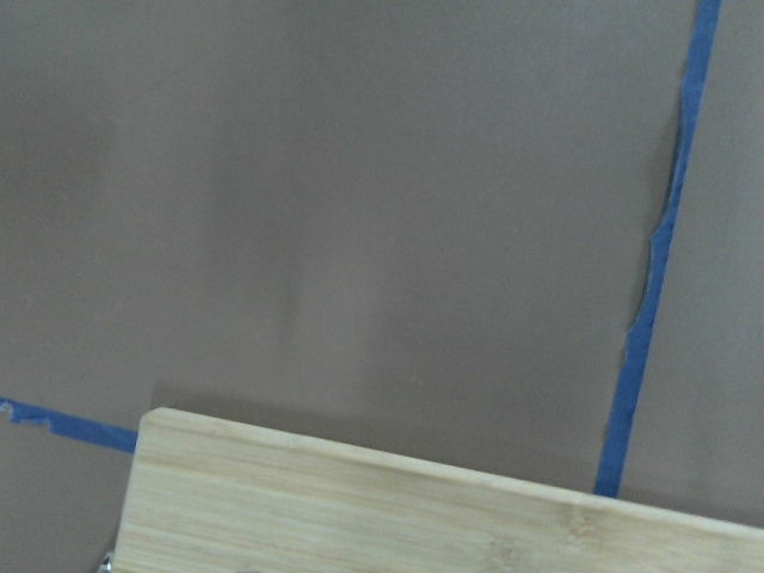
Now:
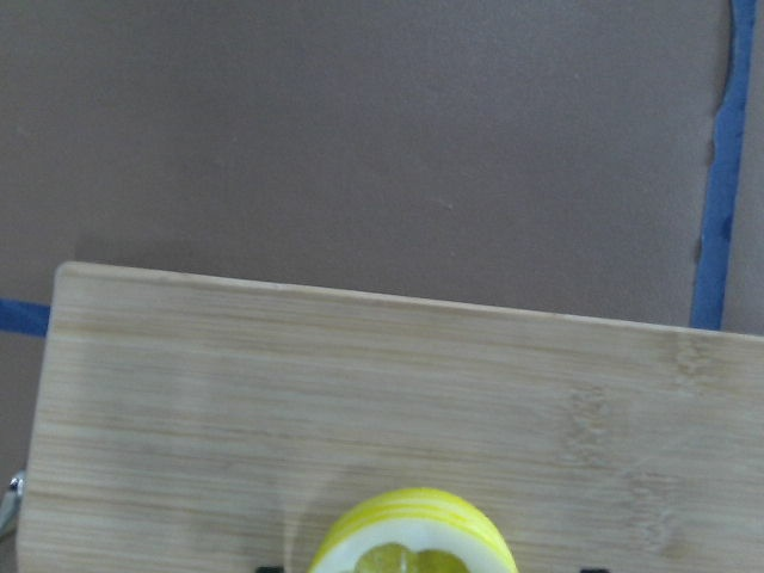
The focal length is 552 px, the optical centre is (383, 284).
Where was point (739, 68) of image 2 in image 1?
[654, 293]
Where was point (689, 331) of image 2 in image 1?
[582, 502]
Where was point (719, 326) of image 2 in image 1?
[617, 488]
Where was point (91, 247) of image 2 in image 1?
[163, 391]
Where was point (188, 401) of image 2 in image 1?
[224, 519]
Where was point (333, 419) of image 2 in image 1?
[321, 541]
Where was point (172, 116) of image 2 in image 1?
[225, 299]
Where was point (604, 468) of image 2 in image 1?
out of view
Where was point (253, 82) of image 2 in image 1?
[285, 279]
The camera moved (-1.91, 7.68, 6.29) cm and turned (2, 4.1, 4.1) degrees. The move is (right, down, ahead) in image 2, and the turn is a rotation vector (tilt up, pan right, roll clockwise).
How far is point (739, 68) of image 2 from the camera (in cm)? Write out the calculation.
Same point in image 1: (654, 293)
Lens distortion: small
Corrected for the turn = (654, 293) rotated by (-2, -4.1, -4.1) degrees = (607, 294)
Shift in y = 294 - 68 = 226 px
Pixels from centre = 294 - 284 = 10 px
Depth = (focal length · move down - pixels from centre · move ahead) / shift = (552 · 7.68 - 10 · 6.29) / 226 = (4239.36 - 62.9) / 226 = 4176.46 / 226 = 18.5 cm
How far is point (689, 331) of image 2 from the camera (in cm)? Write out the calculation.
Same point in image 1: (582, 502)
Lens distortion: small
Corrected for the turn = (582, 502) rotated by (-2, -4.1, -4.1) degrees = (556, 506)
Shift in y = 506 - 331 = 175 px
Pixels from centre = 506 - 284 = 222 px
Depth = (focal length · move down - pixels from centre · move ahead) / shift = (552 · 7.68 - 222 · 6.29) / 175 = (4239.36 - 1396.38) / 175 = 2842.98 / 175 = 16.2 cm
